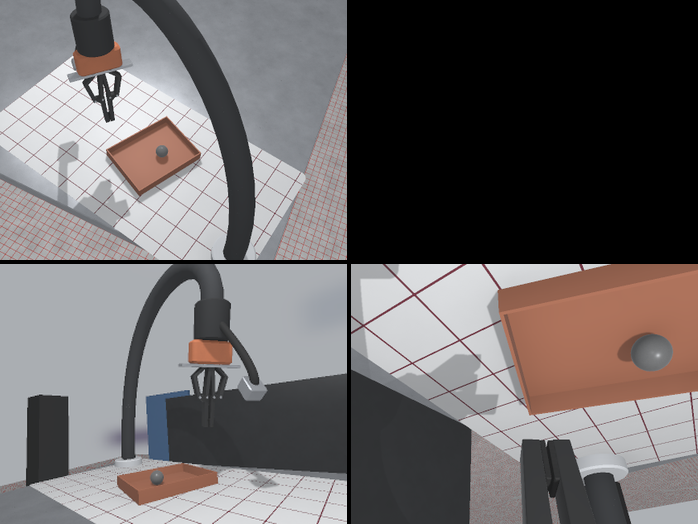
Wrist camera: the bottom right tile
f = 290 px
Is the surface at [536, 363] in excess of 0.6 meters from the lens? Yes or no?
No.
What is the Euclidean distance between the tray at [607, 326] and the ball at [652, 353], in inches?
About 1.5 inches.
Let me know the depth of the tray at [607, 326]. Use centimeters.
About 22.9 centimeters.
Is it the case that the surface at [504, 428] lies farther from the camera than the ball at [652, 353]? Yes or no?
Yes.
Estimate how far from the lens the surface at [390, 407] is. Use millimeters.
About 629 millimeters.
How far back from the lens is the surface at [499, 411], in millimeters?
About 325 millimeters.
